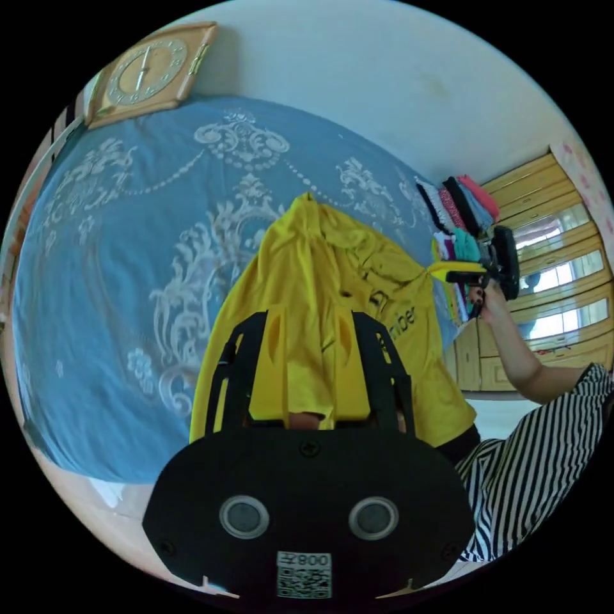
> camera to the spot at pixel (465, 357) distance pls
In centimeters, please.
170.0
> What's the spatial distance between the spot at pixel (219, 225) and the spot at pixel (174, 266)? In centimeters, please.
12.0
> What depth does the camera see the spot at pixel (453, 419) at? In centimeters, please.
41.7
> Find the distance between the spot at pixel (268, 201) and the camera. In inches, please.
14.6
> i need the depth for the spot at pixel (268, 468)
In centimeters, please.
4.1
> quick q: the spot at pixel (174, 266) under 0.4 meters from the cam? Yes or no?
yes
